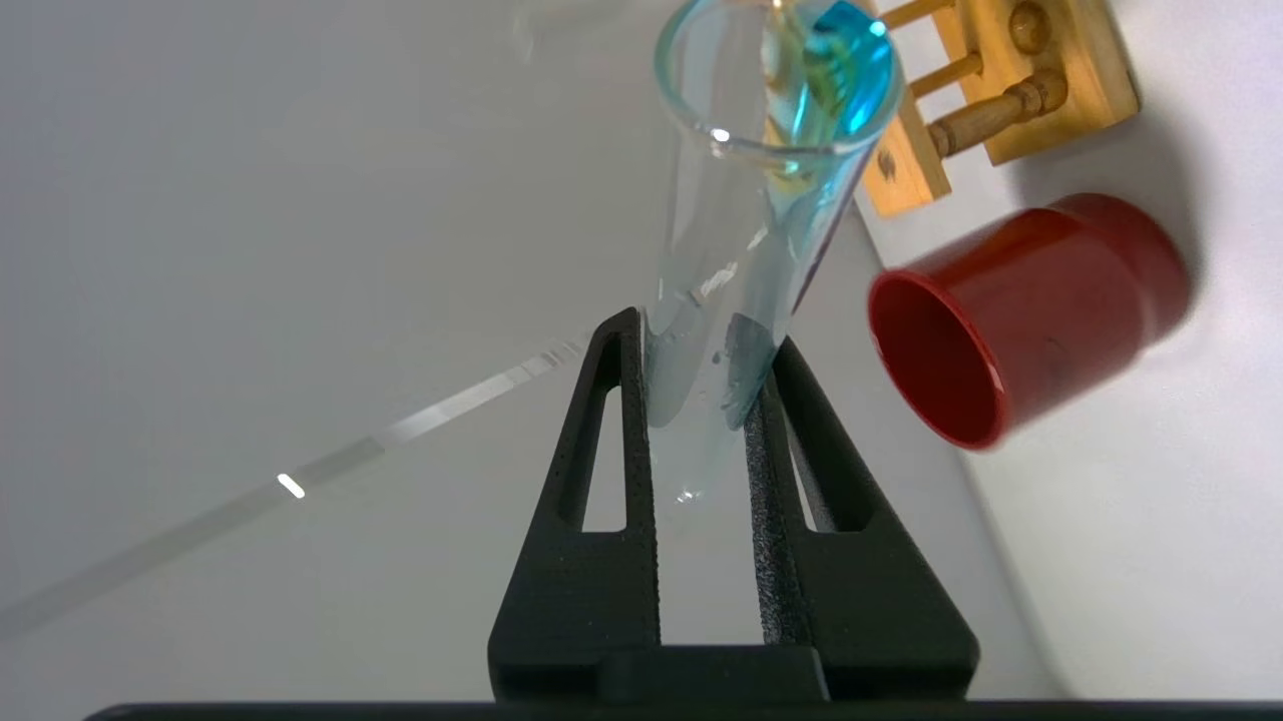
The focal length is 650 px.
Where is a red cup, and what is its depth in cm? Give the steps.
Location: (1021, 309)
Endpoints: (984, 227), (1081, 394)
Apparent size = √((1081 − 984)² + (394 − 227)²) = 193 px
Physical size ≈ 7.3 cm
Distance from the camera = focal length × physical size ÷ apparent size = 650 × 7.3 ÷ 193 = 24.6 cm
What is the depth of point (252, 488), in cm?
42.6
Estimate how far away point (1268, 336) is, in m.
0.225
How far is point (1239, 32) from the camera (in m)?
0.193
